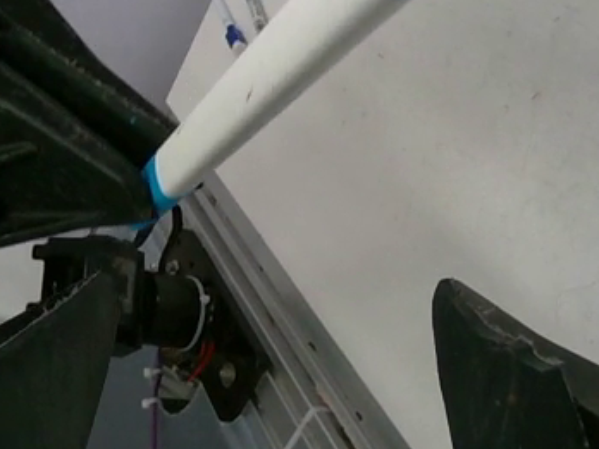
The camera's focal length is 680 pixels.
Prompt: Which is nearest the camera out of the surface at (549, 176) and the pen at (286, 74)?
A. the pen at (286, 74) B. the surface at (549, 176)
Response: A

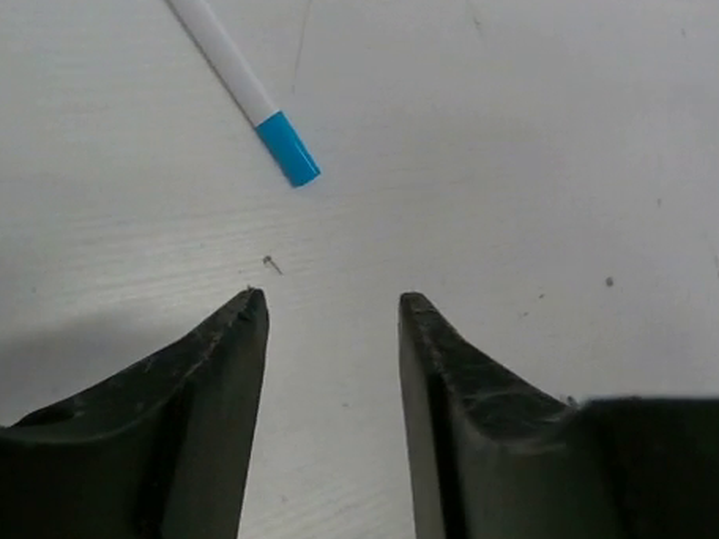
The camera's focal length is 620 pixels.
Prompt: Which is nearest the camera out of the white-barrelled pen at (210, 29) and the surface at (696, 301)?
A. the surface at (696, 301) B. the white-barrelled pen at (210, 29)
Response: B

